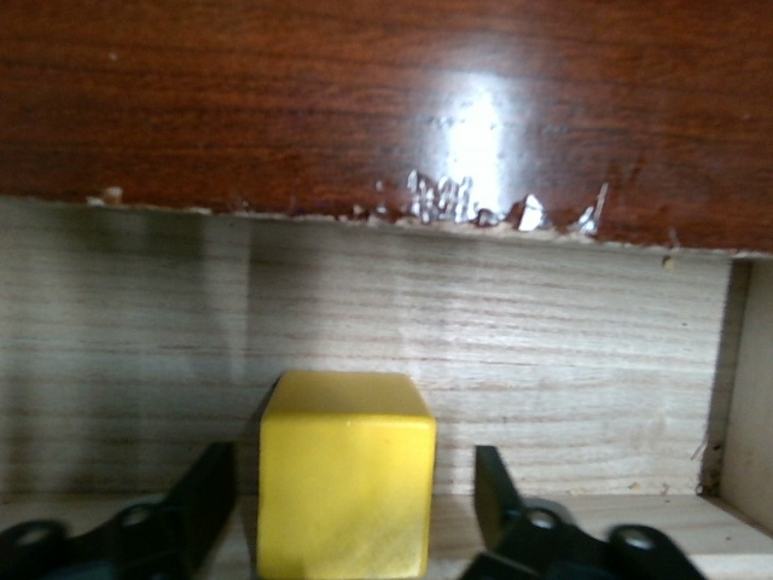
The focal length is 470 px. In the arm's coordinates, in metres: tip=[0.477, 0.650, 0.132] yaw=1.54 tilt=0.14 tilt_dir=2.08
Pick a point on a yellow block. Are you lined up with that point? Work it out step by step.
Yellow block: pixel (347, 491)
Spot straight below the gripper: (358, 462)
Offset right in the picture ≈ -0.005 m
Offset up in the picture ≈ 0.004 m
Picture right, in the arm's axes = (cos(yaw), sin(yaw)) = (cos(1.54), sin(1.54)) = (0.031, 1.000)
Picture up, in the arm's axes = (-sin(yaw), cos(yaw)) = (-1.000, 0.031)
Move = offset right · picture right + offset up · picture up = -0.005 · (0.031, 1.000) + 0.004 · (-1.000, 0.031) = (-0.004, -0.005) m
Goal = tip + move = (0.477, 0.650) + (-0.004, -0.005) = (0.473, 0.645) m
Length of the move = √((-0.004)² + (-0.005)²) = 0.006 m
Lined up (within 0.02 m)? 0.006 < 0.02, so yes
